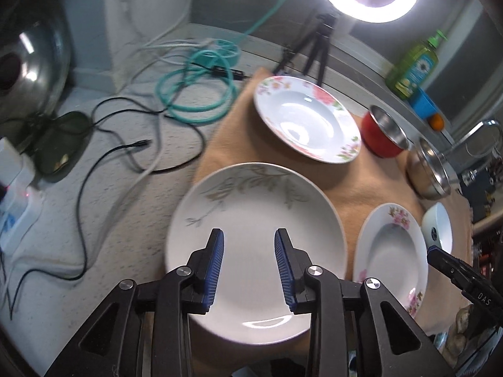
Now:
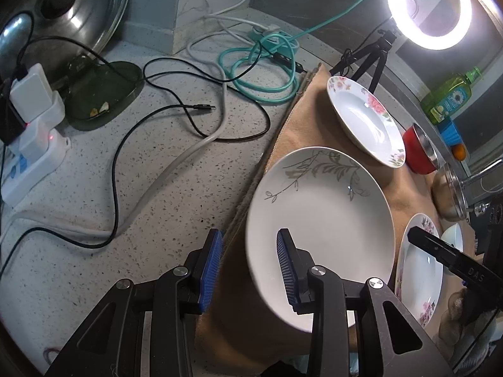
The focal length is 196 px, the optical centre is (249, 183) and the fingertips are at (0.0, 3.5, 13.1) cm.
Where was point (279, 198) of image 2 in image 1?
[204, 222]
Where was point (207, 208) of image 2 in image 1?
[153, 236]
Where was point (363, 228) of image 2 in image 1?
[306, 234]
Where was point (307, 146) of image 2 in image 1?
[226, 165]
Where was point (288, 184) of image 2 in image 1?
[212, 206]
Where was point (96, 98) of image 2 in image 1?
[57, 151]
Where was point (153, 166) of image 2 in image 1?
[107, 206]
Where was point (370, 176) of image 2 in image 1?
[306, 180]
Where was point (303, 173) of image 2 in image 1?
[228, 192]
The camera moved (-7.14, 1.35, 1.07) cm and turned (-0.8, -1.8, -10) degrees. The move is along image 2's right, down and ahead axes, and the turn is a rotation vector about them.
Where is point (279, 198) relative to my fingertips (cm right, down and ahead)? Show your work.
Match in image 1: (204, 222)
Lens distortion: small
With the camera's turn undone = (204, 222) rotated by (0.8, 1.8, 10) degrees = (205, 211)
Parallax in x = 205 - 279 = -74 px
Pixels from centre = 205 - 249 = -44 px
Depth = (focal length · move right - pixels from centre · move ahead) / parallax = (196 · (-7.14) - (-44) · 1.07) / (-74) = (-1399.44 - (-47.08)) / (-74) = -1352.36 / (-74) = 18.3 cm
Right of the camera = (x - centre x) · depth / focal length = (279 - 249) · 18.3 / 196 = 2.8 cm
Down from the camera = (y - centre y) · depth / focal length = (198 - 183) · 18.3 / 196 = 1.4 cm
From the fingertips = (right, down, depth) - fingertips = (2.8, 1.4, 18.3) - (0.0, 3.5, 13.1) = (2.8, -2.1, 5.2) cm
Between the fingers? no
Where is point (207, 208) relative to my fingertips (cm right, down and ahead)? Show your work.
Match in image 1: (153, 236)
Lens distortion: too large to triangulate
Estimated depth ≈ 19.3 cm
Right of the camera = (x - centre x) · depth / focal length = (207 - 249) · 19.3 / 196 = -4.1 cm
Down from the camera = (y - centre y) · depth / focal length = (208 - 183) · 19.3 / 196 = 2.5 cm
From the fingertips = (right, down, depth) - fingertips = (-4.1, 2.5, 19.3) - (0.0, 3.5, 13.1) = (-4.1, -1.0, 6.2) cm
Between the fingers? no
